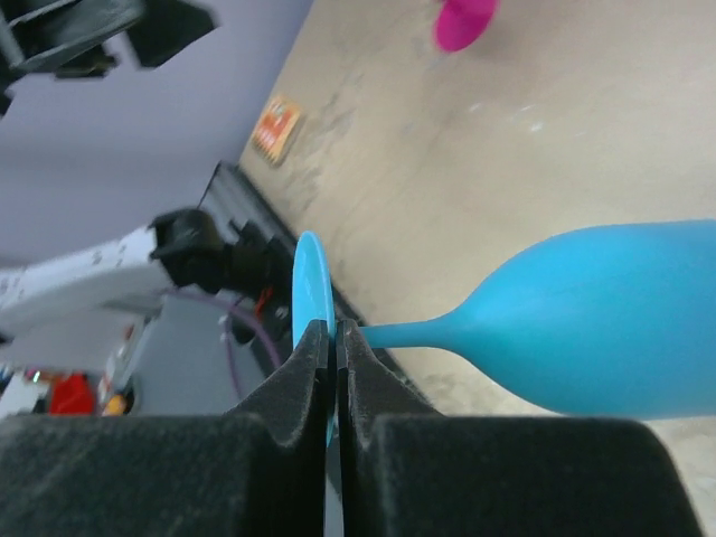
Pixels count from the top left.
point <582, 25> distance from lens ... 15.0 inches.
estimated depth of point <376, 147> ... 21.2 inches.
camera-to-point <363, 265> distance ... 20.1 inches.
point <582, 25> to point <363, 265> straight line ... 11.1 inches.
